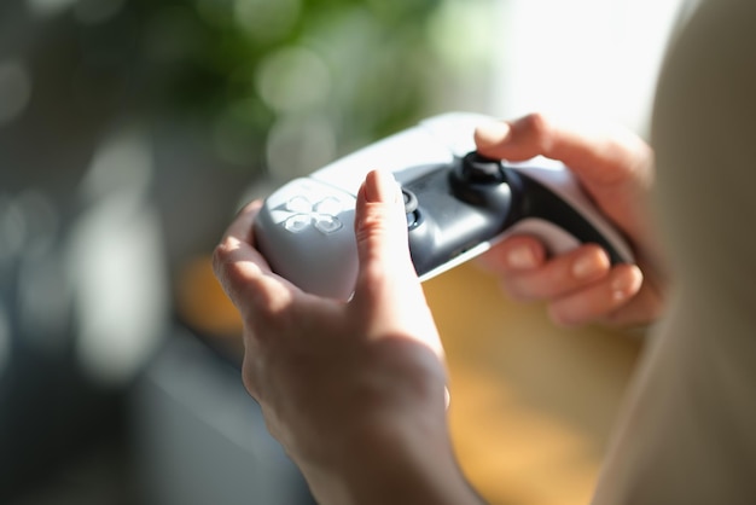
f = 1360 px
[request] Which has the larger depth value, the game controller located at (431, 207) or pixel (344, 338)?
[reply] the game controller located at (431, 207)
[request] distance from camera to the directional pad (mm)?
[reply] 524 millimeters
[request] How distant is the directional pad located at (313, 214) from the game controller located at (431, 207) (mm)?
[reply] 51 millimeters
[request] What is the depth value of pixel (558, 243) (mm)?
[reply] 616 millimeters
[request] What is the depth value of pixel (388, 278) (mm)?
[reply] 447 millimeters
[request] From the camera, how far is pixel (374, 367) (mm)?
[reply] 430 millimeters
